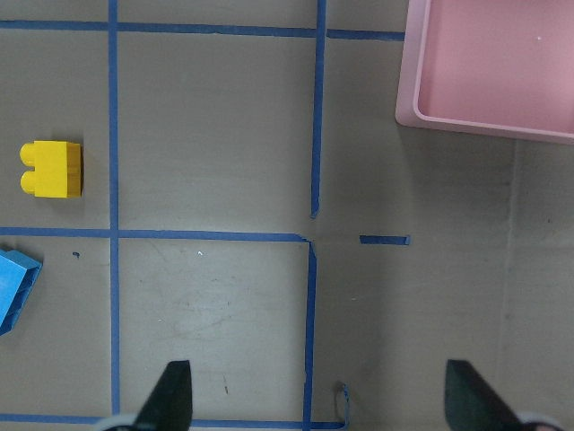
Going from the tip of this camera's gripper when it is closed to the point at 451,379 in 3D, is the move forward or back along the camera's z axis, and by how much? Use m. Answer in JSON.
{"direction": "back", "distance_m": 0.021}

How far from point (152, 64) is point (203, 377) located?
1.261 feet

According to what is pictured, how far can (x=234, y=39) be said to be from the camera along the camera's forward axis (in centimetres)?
48.5

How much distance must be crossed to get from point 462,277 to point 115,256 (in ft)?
1.396

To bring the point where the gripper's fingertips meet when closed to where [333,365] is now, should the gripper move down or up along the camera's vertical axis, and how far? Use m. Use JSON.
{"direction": "down", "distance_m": 0.127}

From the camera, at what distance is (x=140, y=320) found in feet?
1.683

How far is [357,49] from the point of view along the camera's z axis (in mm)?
487

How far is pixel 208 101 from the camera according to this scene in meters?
0.491

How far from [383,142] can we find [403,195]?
0.223ft

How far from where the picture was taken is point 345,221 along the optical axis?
504 millimetres

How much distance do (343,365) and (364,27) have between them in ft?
1.342

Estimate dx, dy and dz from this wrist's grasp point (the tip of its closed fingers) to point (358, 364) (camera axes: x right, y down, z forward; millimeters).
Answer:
(74, 126, 360)

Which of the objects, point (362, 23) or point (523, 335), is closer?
point (362, 23)

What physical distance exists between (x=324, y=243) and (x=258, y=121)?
0.166 metres

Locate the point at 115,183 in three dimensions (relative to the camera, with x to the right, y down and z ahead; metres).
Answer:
(-0.209, -0.040, 0.499)

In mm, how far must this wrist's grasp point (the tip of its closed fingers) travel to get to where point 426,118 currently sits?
335

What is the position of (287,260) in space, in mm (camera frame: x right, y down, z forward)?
(-2, 53, 508)

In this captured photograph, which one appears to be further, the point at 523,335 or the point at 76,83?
the point at 523,335

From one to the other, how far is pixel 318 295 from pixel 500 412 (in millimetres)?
404

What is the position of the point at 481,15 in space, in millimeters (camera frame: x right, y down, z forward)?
(222, -233, 481)

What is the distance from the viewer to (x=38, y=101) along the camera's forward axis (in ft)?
1.606

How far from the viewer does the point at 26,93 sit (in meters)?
0.489

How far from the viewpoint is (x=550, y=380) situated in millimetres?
525

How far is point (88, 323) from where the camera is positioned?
513 millimetres
